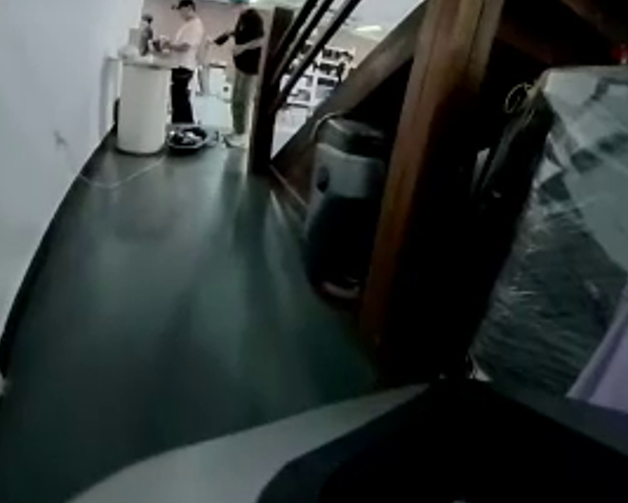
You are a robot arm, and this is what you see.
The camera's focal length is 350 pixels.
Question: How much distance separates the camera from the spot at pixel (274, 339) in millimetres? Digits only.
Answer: 1288

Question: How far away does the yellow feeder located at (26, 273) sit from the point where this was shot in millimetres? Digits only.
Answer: not in view

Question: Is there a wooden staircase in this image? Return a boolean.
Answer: true

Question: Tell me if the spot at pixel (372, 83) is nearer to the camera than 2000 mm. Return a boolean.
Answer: true

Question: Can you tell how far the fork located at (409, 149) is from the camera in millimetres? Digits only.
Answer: not in the image

